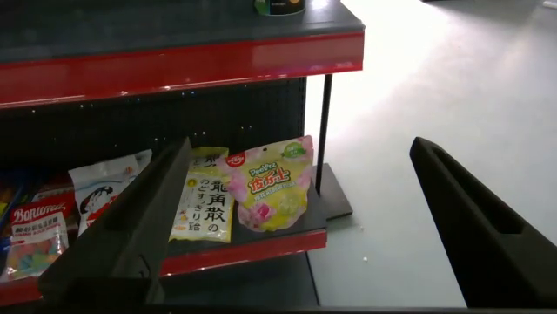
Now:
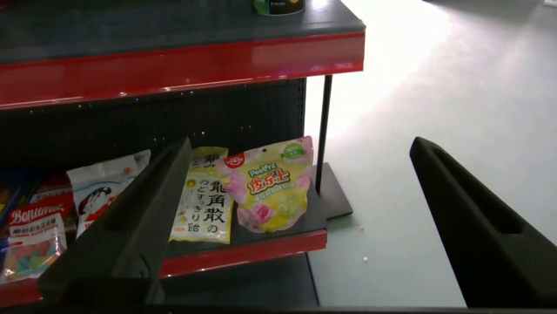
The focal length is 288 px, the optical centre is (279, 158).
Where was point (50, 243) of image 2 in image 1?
[51, 242]
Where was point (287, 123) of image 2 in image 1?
[287, 123]
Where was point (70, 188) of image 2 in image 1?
[72, 188]
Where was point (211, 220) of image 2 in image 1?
[211, 219]
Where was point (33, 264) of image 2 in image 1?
[35, 263]
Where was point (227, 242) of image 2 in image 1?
[228, 241]
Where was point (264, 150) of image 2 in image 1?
[264, 149]
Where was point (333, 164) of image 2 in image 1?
[333, 164]
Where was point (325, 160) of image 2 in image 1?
[325, 161]
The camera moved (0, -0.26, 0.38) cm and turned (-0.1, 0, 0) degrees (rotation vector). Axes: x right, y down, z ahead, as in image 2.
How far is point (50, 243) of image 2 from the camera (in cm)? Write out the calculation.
In image 1: (51, 242)
Lens distortion: small
With the camera's turn undone = (51, 242) rotated by (0.1, 0, 0) degrees = (51, 241)
Disparity in y = 241 - 243 = -2 px, too small to triangulate
Estimated depth ~ 56.4 cm
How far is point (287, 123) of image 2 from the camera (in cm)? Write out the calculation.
In image 1: (287, 123)
Lens distortion: small
With the camera's turn undone = (287, 123) rotated by (0.1, 0, 0) degrees = (287, 122)
Disparity in y = 122 - 123 = -1 px, too small to triangulate
Estimated depth ~ 75.8 cm
